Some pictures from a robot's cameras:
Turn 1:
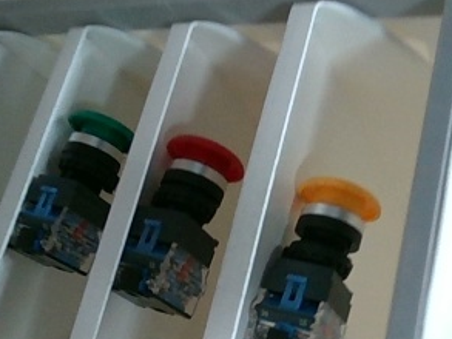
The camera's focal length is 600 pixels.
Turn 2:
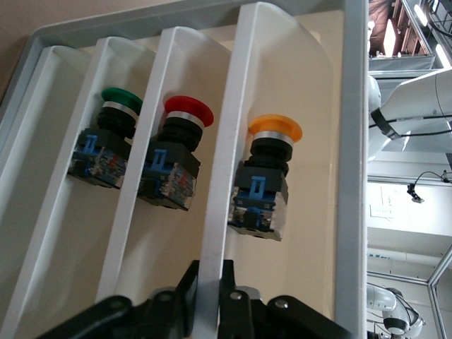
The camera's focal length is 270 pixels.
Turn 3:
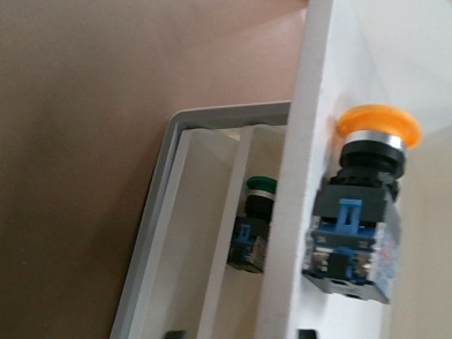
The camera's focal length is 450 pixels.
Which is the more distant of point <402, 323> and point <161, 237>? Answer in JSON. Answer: {"answer": "point <161, 237>"}
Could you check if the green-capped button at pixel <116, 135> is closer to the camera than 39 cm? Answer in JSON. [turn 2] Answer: {"answer": true}
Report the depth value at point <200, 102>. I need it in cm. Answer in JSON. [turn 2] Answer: {"answer_cm": 19.5}
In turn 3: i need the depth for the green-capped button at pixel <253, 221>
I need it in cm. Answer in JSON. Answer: {"answer_cm": 36.2}
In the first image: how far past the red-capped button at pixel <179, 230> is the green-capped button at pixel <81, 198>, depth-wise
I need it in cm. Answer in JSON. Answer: {"answer_cm": 4.0}
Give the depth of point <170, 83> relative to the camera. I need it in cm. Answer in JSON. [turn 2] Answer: {"answer_cm": 19.9}
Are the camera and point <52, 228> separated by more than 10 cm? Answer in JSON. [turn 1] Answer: {"answer": true}
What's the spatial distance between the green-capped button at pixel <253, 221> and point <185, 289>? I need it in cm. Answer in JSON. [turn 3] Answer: {"answer_cm": 9.3}
